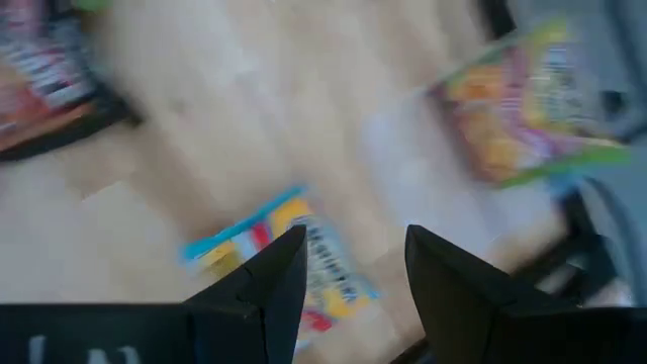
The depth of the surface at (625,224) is 15.0 in.
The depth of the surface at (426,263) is 3.5 in.
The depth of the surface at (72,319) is 1.4 in.
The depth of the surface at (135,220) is 10.8 in.
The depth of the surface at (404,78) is 12.6 in.
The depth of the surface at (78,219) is 10.4 in.
